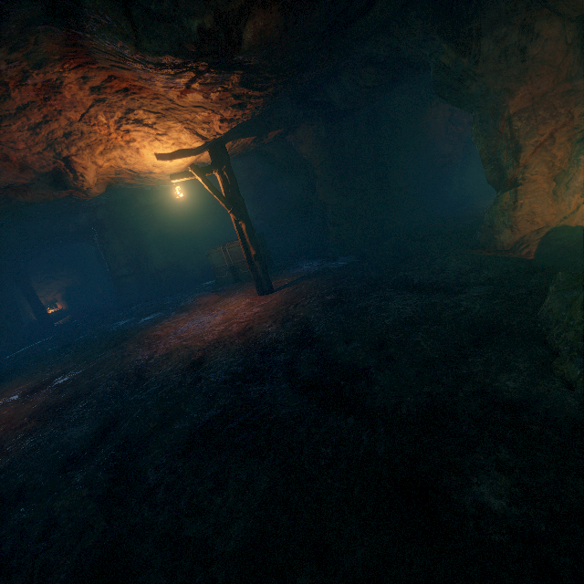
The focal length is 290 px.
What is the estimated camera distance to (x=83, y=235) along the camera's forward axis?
599 inches

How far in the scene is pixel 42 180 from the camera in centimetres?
775

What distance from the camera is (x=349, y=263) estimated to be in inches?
408

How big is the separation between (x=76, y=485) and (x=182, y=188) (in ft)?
44.2

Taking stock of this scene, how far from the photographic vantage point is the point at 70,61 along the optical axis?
14.9 ft

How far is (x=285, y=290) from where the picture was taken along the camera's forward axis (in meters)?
9.34

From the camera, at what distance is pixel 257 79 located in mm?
5289

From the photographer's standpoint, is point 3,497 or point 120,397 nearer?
point 3,497

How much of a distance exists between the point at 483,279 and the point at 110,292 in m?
23.4

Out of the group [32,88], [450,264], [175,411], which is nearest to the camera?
[175,411]

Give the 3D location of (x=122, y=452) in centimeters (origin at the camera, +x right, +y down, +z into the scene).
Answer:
(-230, 218, 397)

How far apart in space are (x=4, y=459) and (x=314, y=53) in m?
8.86

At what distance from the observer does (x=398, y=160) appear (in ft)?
39.8

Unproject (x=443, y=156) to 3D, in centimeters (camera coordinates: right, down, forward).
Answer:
(689, -618, 1331)

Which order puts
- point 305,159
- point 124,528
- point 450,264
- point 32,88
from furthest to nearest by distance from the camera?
1. point 305,159
2. point 450,264
3. point 32,88
4. point 124,528

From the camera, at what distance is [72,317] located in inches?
746

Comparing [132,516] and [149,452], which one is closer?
[132,516]

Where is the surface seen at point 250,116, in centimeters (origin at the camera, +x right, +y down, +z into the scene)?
(-106, -450, 748)

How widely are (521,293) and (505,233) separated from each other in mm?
2249

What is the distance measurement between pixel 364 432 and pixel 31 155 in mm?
8875

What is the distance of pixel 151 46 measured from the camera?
344cm

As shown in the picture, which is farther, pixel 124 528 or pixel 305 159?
pixel 305 159

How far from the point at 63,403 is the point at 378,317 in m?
6.63
